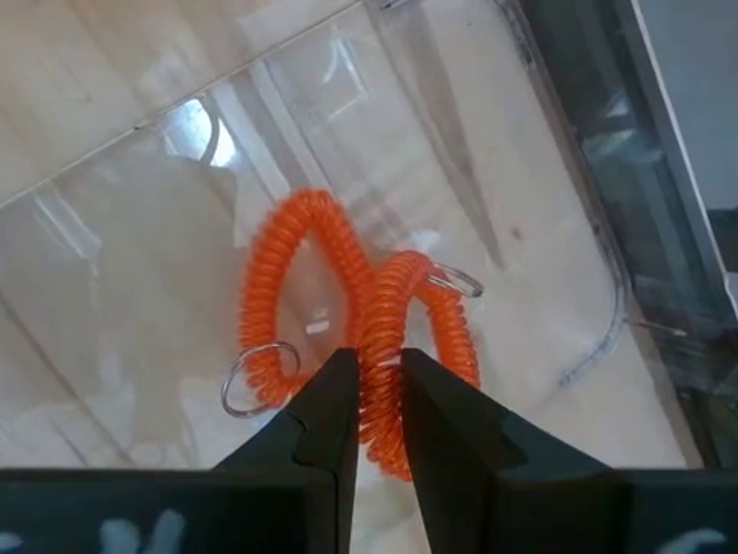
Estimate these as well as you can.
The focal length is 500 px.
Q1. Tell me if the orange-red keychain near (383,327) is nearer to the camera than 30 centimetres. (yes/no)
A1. yes

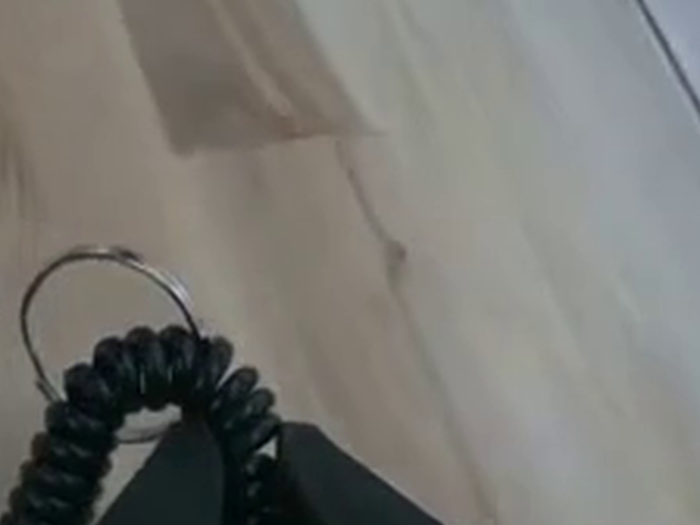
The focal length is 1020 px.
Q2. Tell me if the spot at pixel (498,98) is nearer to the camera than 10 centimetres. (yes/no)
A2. no

